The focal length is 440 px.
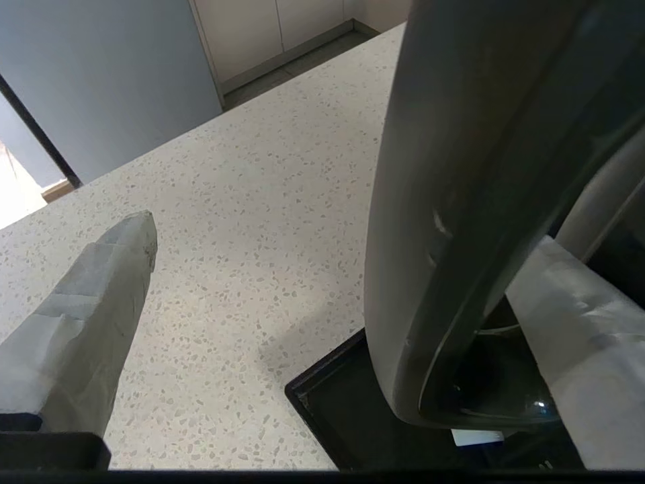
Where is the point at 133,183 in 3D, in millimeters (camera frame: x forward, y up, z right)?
(337, 47, -152)

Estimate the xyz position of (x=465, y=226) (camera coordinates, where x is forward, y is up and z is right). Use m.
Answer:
(0.074, 0.003, 0.023)

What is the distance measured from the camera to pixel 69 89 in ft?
4.30

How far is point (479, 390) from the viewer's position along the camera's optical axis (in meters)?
0.12

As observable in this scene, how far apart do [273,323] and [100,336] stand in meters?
0.17

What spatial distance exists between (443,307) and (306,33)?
6.176 ft

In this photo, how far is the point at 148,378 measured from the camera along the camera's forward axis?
0.25 m

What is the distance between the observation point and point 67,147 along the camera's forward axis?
143.0 centimetres

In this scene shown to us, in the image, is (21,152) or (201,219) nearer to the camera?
(201,219)

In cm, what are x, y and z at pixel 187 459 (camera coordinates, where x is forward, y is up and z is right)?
(22.4, -11.6, -7.2)

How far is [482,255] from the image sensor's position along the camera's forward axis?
7.6 cm

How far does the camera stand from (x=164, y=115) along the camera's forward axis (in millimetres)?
1548

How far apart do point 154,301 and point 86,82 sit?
4.419 ft

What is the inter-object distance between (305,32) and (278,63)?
0.16 m

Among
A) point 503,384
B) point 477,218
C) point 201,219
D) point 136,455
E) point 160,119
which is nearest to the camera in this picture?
point 477,218

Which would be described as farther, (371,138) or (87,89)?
(87,89)

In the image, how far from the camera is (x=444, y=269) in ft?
0.27

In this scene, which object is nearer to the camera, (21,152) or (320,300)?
(320,300)

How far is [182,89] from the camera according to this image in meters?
1.52

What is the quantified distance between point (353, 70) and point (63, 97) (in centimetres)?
127.7

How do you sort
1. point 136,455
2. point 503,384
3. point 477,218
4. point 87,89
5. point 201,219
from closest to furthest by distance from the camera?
point 477,218
point 503,384
point 136,455
point 201,219
point 87,89

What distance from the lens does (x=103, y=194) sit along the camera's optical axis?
33.3cm

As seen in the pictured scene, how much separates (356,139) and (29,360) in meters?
0.31
